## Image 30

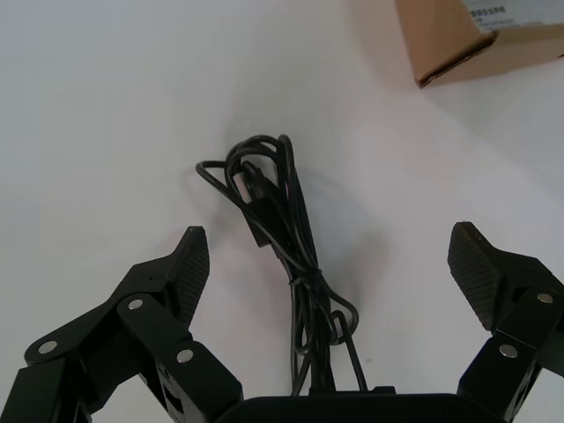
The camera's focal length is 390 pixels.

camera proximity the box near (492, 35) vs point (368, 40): The box near (492, 35).
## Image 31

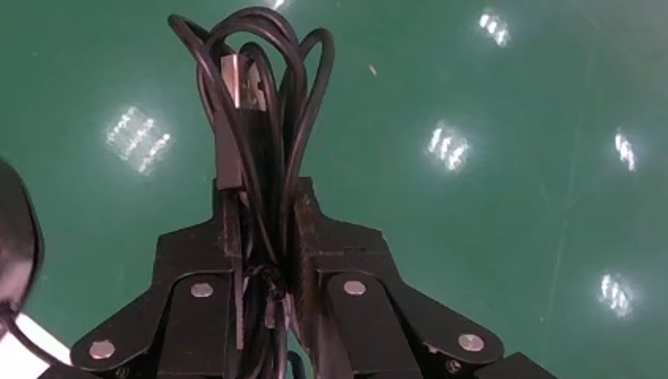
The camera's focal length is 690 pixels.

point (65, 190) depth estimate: 55 centimeters.
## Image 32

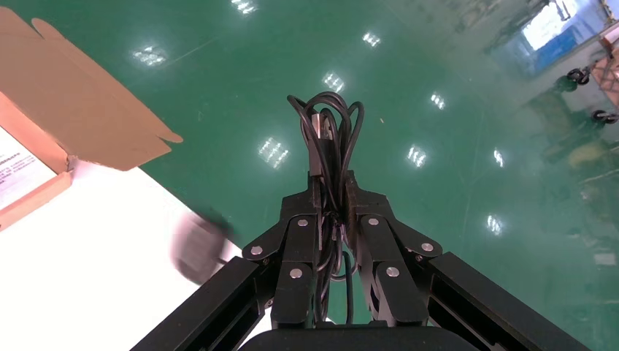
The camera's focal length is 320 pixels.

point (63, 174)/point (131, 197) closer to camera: Point (63, 174).
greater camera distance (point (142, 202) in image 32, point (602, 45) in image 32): Point (602, 45) in image 32.
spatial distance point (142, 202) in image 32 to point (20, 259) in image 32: 14 centimeters.
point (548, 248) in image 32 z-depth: 106 centimeters.
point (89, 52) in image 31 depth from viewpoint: 62 centimeters.
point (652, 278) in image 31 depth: 112 centimeters.
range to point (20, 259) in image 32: 36 centimeters.
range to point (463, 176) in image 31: 92 centimeters.
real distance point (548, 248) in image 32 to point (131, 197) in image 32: 124 centimeters.
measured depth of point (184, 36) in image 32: 64 centimeters.
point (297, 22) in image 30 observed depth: 18 centimeters.
